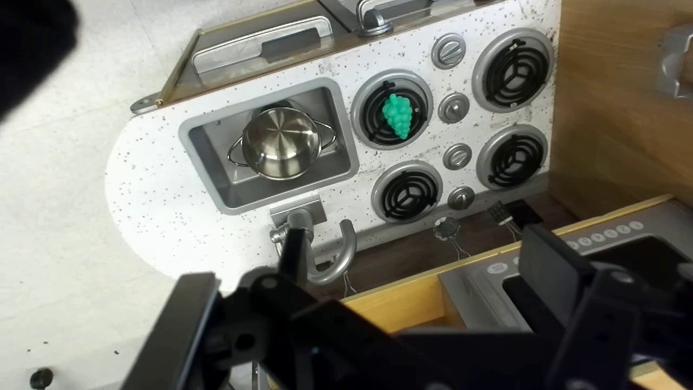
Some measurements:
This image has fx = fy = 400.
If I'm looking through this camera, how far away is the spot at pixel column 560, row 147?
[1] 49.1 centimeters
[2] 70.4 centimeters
[2] 70.4 centimeters

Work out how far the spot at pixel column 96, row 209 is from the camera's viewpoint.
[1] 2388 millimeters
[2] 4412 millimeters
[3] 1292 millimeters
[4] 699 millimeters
[3] 1292 millimeters

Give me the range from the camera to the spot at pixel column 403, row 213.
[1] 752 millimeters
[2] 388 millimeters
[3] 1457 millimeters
[1] 752 millimeters

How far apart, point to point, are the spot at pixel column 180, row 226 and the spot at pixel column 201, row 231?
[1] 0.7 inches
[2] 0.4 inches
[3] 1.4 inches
[3] 1.4 inches

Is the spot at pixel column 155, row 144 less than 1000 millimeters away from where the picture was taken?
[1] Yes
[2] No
[1] Yes

